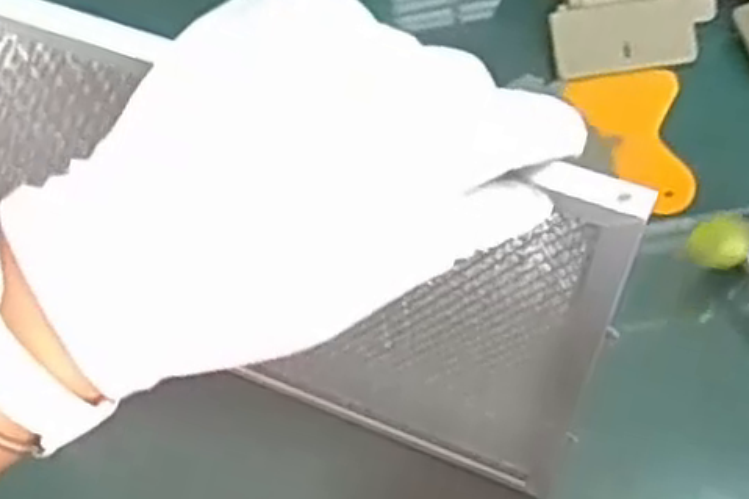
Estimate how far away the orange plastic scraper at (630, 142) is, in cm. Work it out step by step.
Edges: (633, 71), (659, 217)
Real span ≈ 8.7 cm
Span in pixels = √((659 - 633)² + (217 - 71)²) = 148 px
Focal length ≈ 1040 px
Distance from the camera = focal length · real span / span in pixels = 1040 · 8.7 / 148 = 61.1 cm
